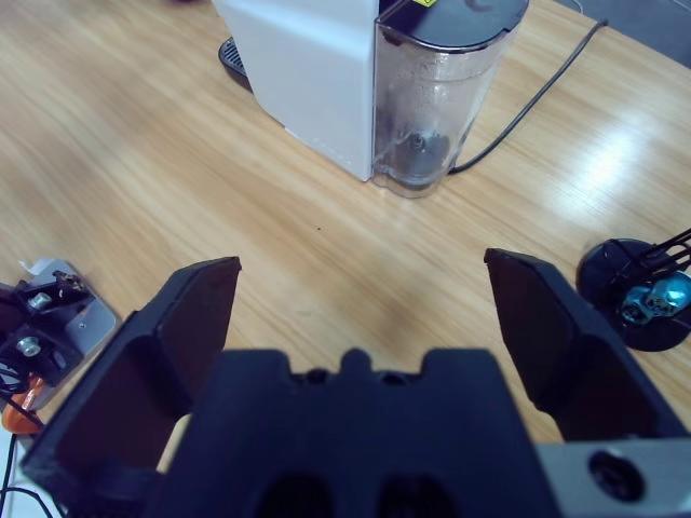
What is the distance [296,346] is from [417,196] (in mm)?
201

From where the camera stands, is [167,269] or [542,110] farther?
[542,110]

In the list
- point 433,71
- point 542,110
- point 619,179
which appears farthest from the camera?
point 542,110

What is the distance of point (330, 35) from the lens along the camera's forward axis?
0.743 ft

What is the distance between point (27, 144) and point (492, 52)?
0.537 metres

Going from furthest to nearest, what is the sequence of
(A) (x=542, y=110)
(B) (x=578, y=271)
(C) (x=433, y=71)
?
(A) (x=542, y=110) > (B) (x=578, y=271) > (C) (x=433, y=71)

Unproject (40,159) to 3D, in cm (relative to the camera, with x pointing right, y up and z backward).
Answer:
(-38.5, 14.1, -38.1)

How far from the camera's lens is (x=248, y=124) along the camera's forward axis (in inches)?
15.36

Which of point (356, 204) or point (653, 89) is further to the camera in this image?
point (653, 89)

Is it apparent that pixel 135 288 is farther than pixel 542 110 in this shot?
No

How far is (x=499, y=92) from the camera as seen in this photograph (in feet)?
1.300

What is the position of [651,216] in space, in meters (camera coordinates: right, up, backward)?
(0.316, 0.062, -0.334)

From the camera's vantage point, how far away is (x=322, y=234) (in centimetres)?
33.8

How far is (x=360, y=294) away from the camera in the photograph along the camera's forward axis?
314 mm

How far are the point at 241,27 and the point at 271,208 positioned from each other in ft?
0.546

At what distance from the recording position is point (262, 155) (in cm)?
37.4

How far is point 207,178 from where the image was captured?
364 mm

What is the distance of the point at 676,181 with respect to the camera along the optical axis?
0.348m

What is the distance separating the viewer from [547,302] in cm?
8.4

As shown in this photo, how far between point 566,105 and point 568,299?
42.7 centimetres

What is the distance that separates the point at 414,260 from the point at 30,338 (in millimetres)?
351

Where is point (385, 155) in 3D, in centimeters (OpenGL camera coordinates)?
(3.0, 11.4, -30.8)

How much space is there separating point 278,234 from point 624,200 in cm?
37.4
